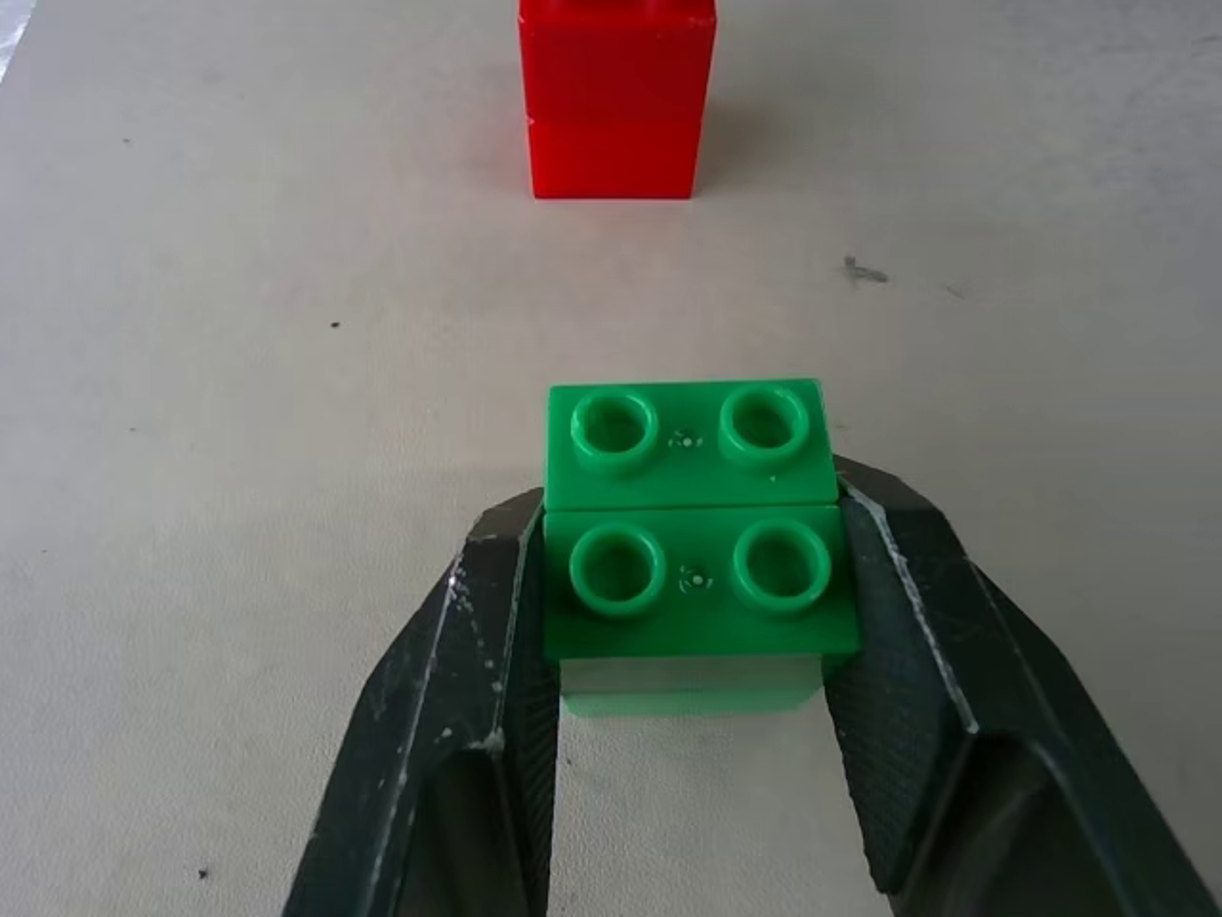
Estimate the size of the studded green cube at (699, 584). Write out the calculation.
Physical size ≈ 3.8 cm
Edge pixels: (694, 384), (703, 711)
Apparent size = sqrt((703 - 694)^2 + (711 - 384)^2) = 327 px
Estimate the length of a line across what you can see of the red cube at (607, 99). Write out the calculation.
Physical size ≈ 3.0 cm
Edge pixels: (526, 99), (703, 99)
Apparent size = 703 - 526 = 177 px
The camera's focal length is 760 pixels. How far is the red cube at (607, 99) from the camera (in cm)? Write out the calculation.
Depth = focal length * physical size / apparent size = 760 * 3.0 / 177 = 12.9 cm
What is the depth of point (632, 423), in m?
0.09
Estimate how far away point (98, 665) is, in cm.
11.1
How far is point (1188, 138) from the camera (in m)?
0.15
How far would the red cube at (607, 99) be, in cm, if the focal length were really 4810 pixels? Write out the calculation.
Depth = focal length * physical size / apparent size = 4810 * 3.0 / 177 = 81.5 cm
